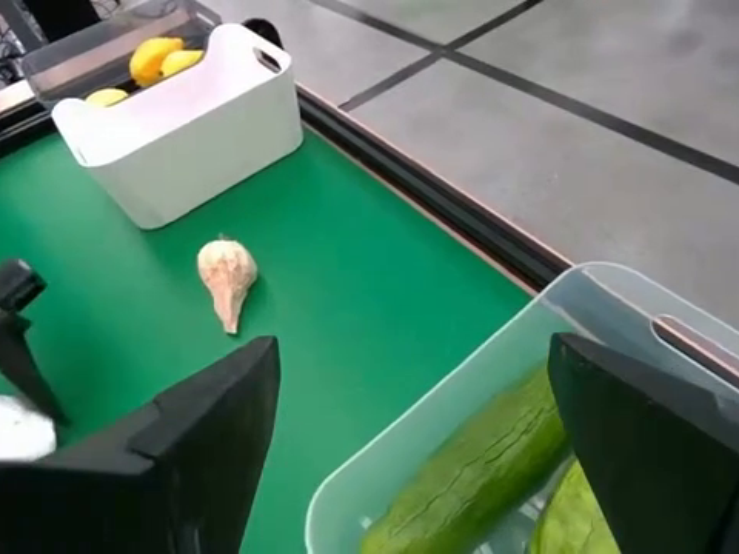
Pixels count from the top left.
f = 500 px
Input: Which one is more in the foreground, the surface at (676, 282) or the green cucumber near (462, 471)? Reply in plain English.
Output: Of the surface at (676, 282) and the green cucumber near (462, 471), the lower depth value goes to the green cucumber near (462, 471).
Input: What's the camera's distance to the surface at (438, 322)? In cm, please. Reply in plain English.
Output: The z-distance from the camera to the surface at (438, 322) is 34.0 cm.
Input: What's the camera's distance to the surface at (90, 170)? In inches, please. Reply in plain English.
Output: Looking through the camera, the surface at (90, 170) is about 15.1 in away.
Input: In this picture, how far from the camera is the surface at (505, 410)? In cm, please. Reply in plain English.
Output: The surface at (505, 410) is at a depth of 24.9 cm.
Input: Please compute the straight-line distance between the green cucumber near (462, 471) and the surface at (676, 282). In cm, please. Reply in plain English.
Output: The green cucumber near (462, 471) and the surface at (676, 282) sit about 125.4 cm from each other.
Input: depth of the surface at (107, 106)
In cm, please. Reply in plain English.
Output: The surface at (107, 106) sits 47.8 cm from the camera.
